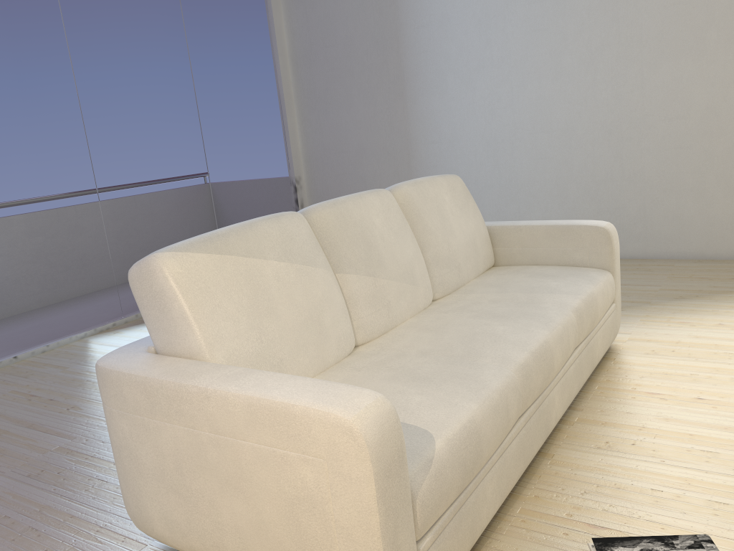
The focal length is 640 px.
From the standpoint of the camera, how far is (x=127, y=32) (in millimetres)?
4361

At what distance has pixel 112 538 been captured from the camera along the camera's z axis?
187 centimetres

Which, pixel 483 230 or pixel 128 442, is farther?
pixel 483 230

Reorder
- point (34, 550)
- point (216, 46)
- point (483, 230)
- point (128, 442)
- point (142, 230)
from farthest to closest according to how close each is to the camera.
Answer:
point (216, 46)
point (142, 230)
point (483, 230)
point (34, 550)
point (128, 442)

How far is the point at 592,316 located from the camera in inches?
97.9

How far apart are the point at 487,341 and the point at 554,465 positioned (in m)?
0.43

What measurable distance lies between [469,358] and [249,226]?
0.77 metres

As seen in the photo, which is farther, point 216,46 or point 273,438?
point 216,46

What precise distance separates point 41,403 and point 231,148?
109 inches

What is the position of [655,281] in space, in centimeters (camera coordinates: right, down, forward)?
(177, 4, 390)

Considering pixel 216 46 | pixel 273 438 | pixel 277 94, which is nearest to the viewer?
pixel 273 438

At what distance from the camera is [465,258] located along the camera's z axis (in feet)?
9.24

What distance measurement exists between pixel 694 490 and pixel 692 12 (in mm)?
3349

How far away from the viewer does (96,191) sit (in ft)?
13.8

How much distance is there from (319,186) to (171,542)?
14.8 ft

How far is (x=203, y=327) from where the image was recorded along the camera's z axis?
162 centimetres

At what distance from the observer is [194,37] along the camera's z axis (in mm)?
4855

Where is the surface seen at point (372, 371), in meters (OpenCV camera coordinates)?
(0.02, 0.29, 1.88)

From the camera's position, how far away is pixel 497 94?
4.78 meters

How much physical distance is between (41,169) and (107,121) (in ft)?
1.93

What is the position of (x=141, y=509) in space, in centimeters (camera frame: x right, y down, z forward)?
(-59, 61, 167)

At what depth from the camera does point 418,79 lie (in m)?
5.10

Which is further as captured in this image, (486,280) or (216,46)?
(216,46)
